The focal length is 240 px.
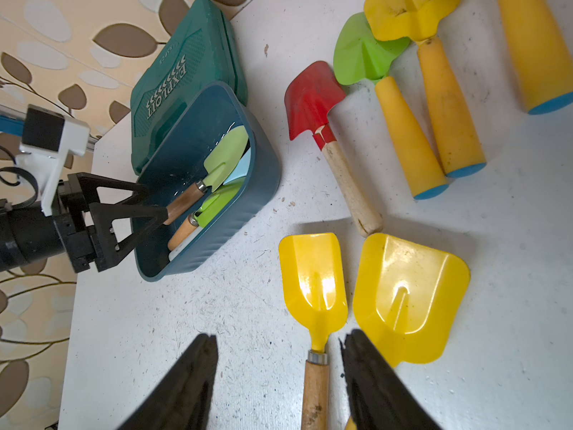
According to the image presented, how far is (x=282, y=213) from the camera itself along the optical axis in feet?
0.928

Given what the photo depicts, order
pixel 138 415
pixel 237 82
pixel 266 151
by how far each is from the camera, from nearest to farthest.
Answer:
pixel 138 415
pixel 266 151
pixel 237 82

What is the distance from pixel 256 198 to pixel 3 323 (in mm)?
758

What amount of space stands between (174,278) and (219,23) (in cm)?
37.4

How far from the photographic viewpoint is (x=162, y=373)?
365 millimetres

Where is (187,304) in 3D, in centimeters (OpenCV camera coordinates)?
(-14.8, 12.4, 35.4)

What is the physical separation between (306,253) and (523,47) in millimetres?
207

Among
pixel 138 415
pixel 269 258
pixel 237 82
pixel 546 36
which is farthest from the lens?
pixel 237 82

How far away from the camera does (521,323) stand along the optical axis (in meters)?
0.167

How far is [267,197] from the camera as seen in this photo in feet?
0.907

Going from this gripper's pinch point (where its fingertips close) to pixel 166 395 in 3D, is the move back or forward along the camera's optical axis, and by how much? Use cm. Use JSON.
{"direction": "back", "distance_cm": 3.4}

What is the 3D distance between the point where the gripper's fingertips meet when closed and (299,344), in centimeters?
17.3

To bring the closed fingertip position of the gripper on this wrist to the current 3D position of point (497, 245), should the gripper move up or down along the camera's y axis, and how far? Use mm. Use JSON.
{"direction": "up", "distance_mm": 29}

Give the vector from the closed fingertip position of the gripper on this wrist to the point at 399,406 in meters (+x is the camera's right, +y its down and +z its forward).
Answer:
(0.032, -0.004, -0.034)

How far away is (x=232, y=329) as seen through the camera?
30.0cm

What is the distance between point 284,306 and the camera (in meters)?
0.266

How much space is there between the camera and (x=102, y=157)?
655 mm

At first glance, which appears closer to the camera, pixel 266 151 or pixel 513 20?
pixel 513 20

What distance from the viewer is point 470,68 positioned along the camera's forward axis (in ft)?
0.659

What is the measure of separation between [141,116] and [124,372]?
0.432m

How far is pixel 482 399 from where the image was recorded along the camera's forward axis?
17.2 centimetres

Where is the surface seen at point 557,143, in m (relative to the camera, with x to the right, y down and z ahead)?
(0.180, -0.045, 0.168)

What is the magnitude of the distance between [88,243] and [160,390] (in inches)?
9.86

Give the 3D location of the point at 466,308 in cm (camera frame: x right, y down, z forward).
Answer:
(13.0, 6.3, 18.3)

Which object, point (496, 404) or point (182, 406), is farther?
point (496, 404)

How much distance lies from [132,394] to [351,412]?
1.561ft

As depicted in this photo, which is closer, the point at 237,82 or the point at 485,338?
the point at 485,338
